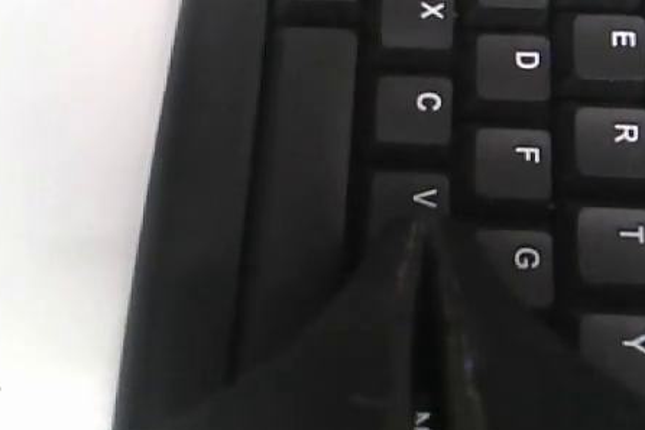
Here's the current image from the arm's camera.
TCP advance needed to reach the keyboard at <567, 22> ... 4 cm
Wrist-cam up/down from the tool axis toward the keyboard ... up
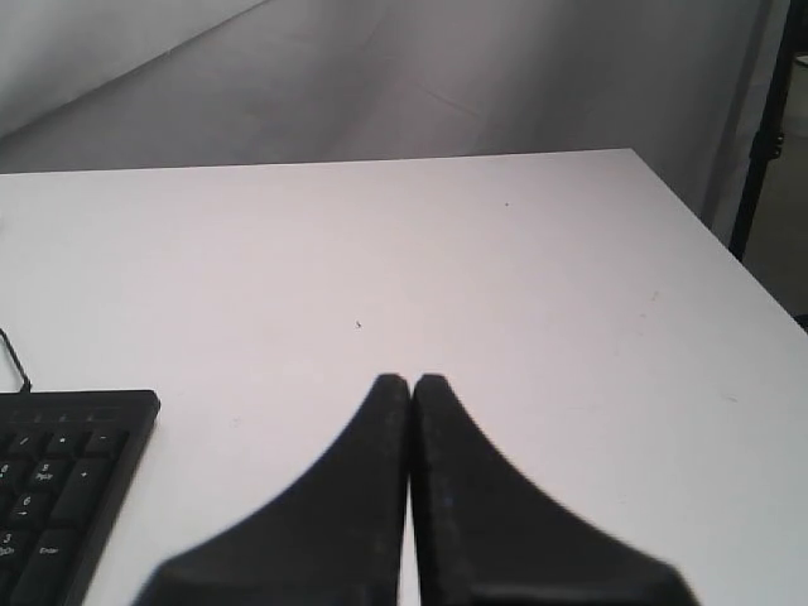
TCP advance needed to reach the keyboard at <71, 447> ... 17 cm
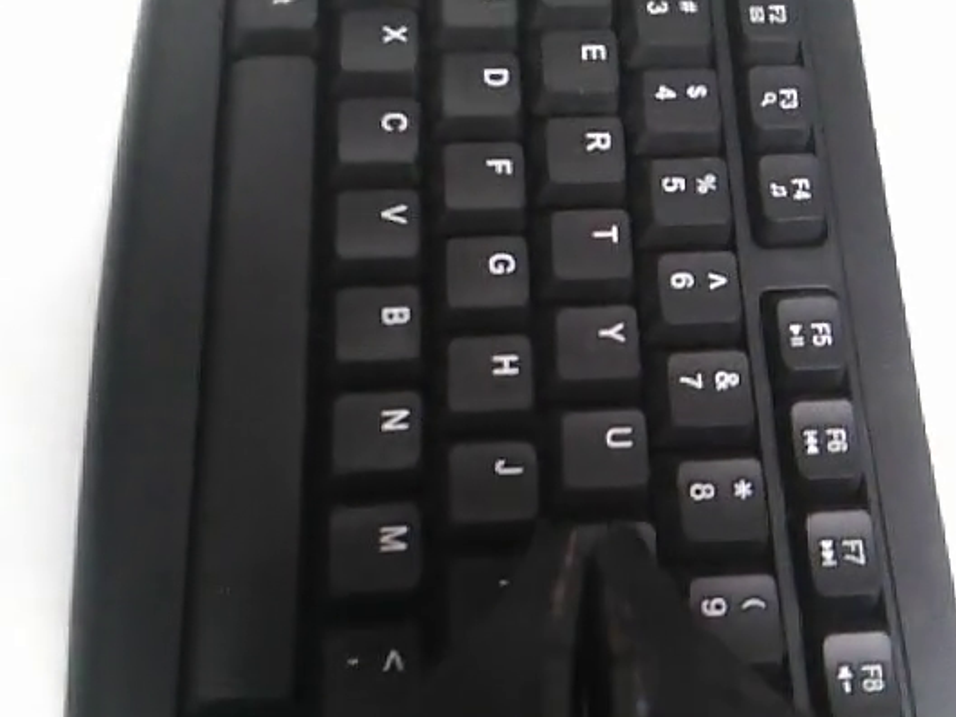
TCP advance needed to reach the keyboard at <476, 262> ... 6 cm
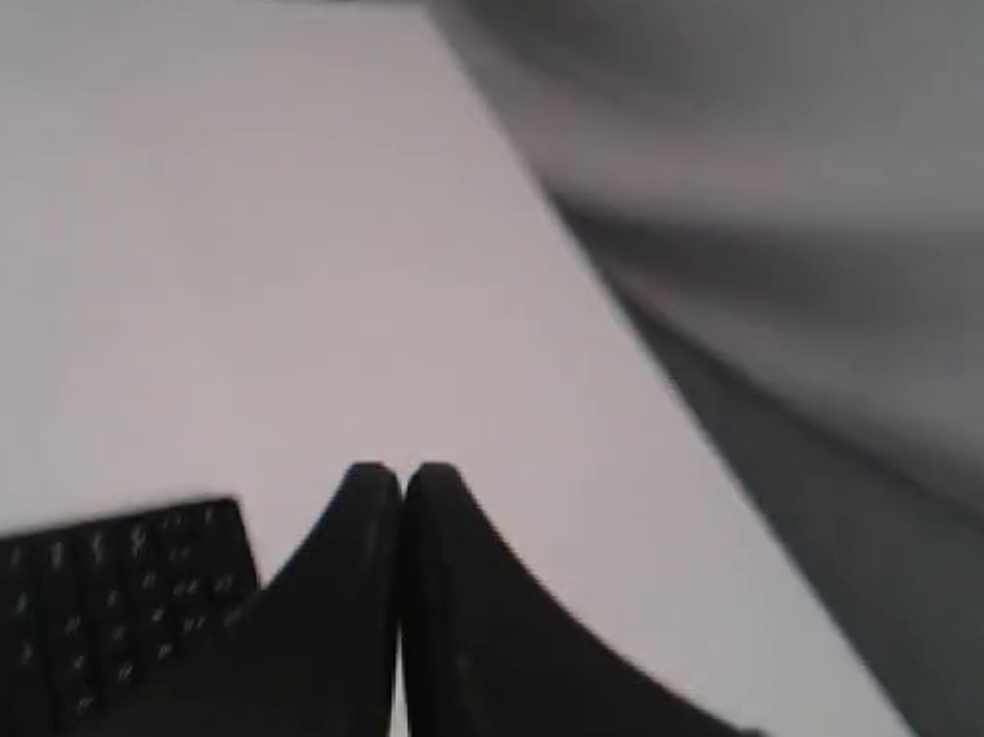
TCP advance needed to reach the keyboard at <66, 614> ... 30 cm
